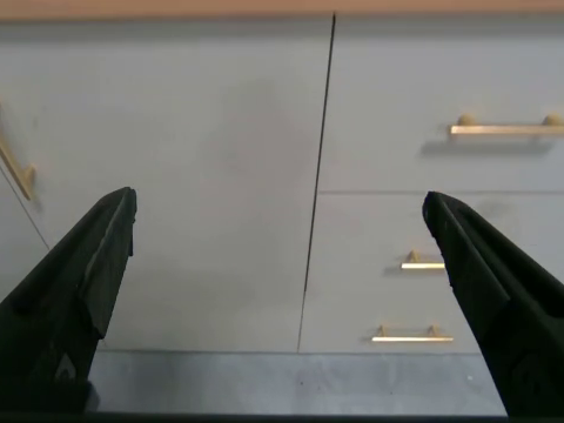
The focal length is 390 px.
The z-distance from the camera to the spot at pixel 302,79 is 15 inches.
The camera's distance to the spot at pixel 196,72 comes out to 15 inches.
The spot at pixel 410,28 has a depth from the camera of 14 inches.
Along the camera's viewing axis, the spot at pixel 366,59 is 15 inches out.
